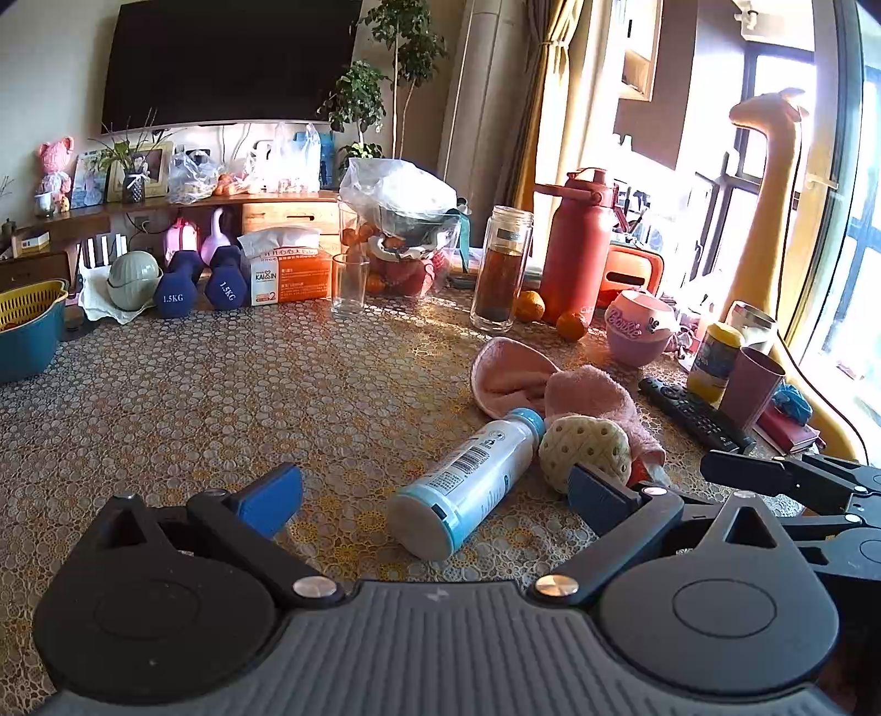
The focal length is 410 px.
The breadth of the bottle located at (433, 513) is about 1.9 in.
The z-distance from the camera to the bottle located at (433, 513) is 9.0 in.
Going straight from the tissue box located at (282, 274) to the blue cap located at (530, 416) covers 15.9 in.
